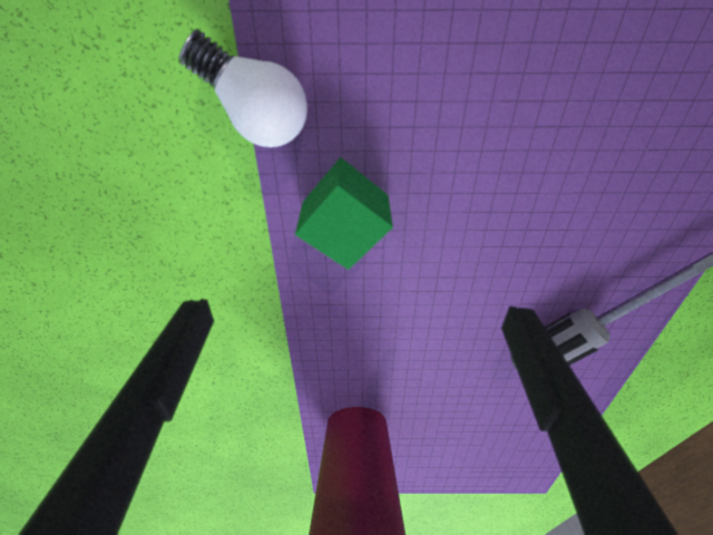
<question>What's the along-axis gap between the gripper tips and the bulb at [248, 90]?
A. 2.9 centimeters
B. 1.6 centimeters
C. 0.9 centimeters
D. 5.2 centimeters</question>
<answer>D</answer>
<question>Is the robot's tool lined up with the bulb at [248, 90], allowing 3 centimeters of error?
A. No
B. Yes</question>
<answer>A</answer>
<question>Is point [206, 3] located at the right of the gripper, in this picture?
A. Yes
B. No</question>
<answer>B</answer>
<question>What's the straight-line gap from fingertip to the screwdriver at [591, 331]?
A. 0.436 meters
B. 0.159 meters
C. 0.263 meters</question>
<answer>B</answer>
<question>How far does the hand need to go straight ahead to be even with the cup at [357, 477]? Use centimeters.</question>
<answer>2.2 centimeters</answer>
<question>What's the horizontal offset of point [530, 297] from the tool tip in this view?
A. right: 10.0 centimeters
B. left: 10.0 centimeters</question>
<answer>A</answer>
